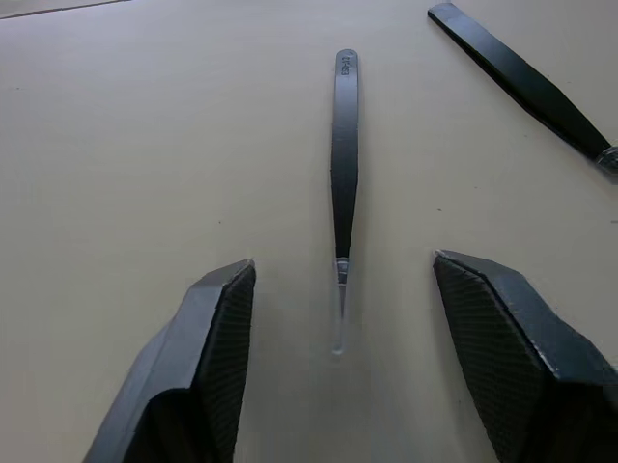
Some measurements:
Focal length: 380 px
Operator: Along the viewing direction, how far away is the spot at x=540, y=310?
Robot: Approx. 6.4 centimeters
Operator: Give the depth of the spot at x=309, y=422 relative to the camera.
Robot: Approx. 8.5 centimeters
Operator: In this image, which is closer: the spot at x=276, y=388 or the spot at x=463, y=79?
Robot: The spot at x=276, y=388
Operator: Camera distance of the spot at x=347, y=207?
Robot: Approx. 11.0 centimeters
